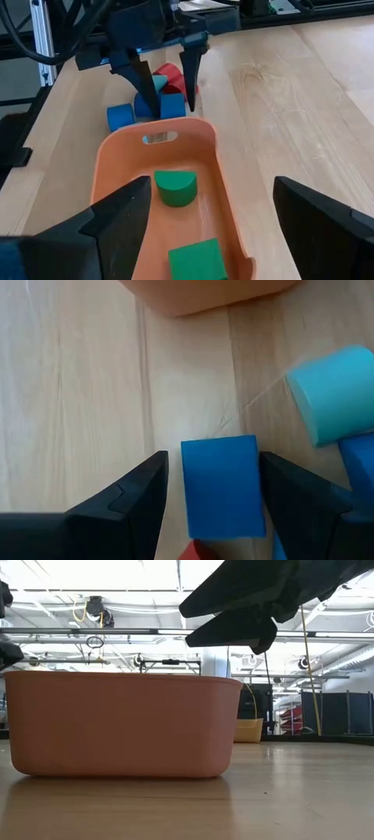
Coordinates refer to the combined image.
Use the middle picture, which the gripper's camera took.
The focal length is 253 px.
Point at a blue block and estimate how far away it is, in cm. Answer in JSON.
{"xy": [222, 483], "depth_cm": 10.0}
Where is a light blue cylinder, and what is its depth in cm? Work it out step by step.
Location: (340, 394)
Edge pixels: (328, 354), (359, 434)
Size in pixels = √((359 − 328)² + (434 − 354)²) = 86 px
Real size ≈ 3.5 cm
Distance = focal length × real size ÷ size in pixels = 253 × 3.5 ÷ 86 = 10.3 cm
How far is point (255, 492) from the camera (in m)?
0.097
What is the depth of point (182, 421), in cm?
12.5
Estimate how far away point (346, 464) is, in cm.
10.7
